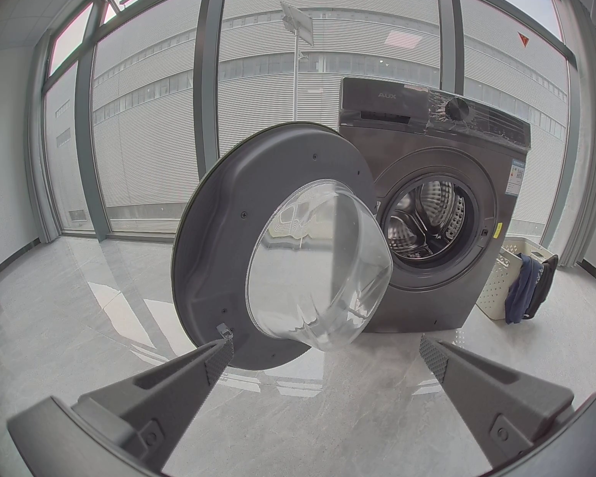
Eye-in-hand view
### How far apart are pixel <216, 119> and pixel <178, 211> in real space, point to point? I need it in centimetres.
74.6 centimetres

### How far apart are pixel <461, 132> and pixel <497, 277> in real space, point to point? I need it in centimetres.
71.4 centimetres

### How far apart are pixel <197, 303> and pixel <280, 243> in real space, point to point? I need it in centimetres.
12.3 centimetres

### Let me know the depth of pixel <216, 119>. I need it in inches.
45.1 inches

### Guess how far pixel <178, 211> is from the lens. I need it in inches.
57.1 inches

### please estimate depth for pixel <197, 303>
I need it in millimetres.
217 millimetres

